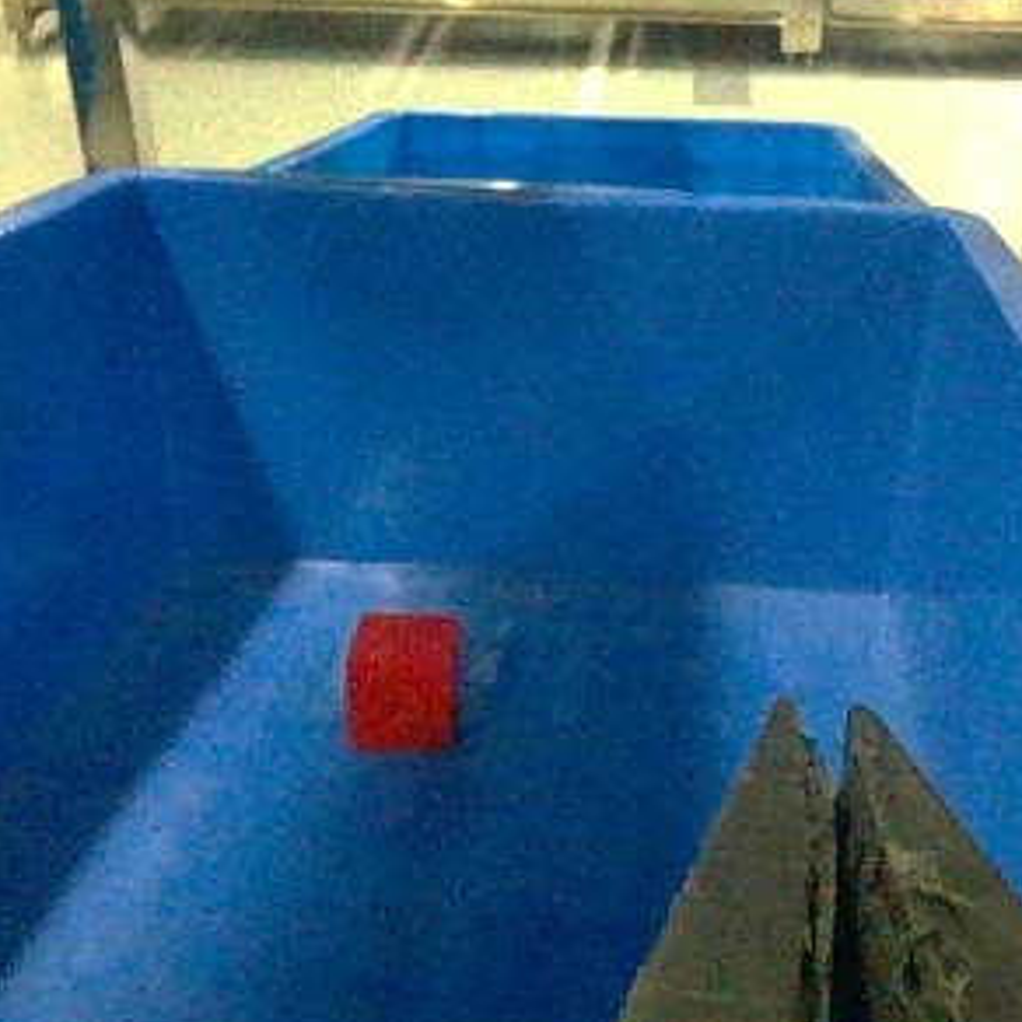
<question>How far should the jaws open to grab the magnetic block in inches? Digits only.</question>
<answer>1.5</answer>
